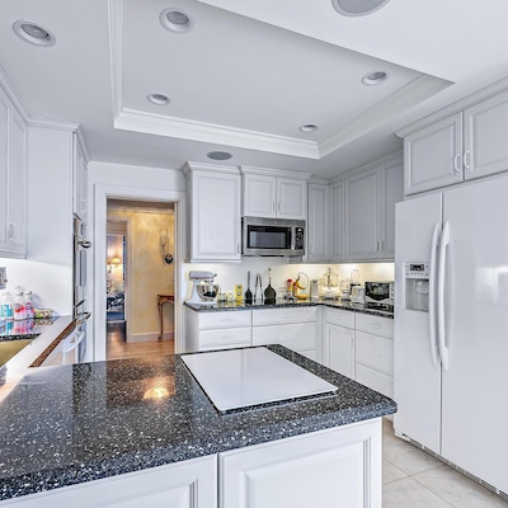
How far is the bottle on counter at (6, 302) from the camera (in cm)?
225.4
